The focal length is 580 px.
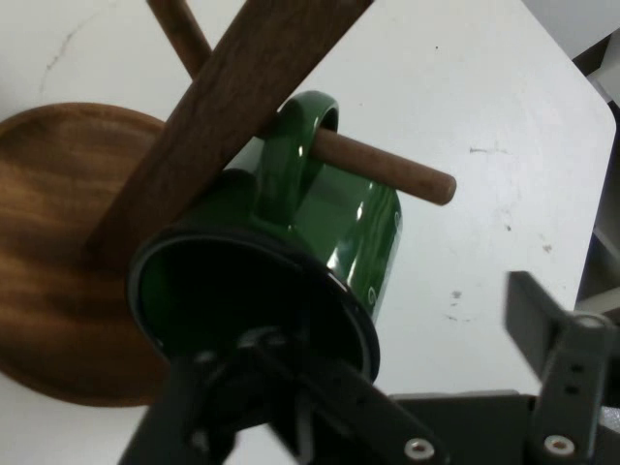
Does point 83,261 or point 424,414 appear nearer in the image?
point 424,414

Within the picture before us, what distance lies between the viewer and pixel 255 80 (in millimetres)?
165

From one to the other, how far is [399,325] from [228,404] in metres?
0.246

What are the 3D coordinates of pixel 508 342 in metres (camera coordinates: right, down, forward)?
(0.140, 0.079, 0.418)

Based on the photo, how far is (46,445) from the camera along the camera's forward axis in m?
0.231

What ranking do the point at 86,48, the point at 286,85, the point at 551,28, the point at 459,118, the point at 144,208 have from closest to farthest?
the point at 286,85 < the point at 144,208 < the point at 86,48 < the point at 459,118 < the point at 551,28

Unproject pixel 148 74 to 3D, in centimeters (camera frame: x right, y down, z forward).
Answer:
(-8.9, -8.7, 32.6)

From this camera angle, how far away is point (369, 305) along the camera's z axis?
0.619 ft

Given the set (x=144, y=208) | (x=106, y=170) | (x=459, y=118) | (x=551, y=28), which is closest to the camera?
(x=144, y=208)

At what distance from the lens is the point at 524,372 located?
1.368 feet

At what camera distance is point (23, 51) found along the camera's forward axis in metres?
0.288

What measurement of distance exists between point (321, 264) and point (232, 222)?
30 millimetres

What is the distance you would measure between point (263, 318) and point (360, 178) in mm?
68

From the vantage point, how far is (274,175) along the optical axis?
17.4 cm

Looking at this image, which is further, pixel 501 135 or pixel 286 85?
pixel 501 135

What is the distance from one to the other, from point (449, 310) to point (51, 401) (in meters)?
0.254

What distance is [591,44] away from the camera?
1.004 meters

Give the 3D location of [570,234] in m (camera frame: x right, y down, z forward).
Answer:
(0.229, 0.003, 0.521)

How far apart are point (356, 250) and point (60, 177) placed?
151mm

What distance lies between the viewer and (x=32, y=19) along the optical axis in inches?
11.71

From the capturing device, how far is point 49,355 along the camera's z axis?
240 millimetres
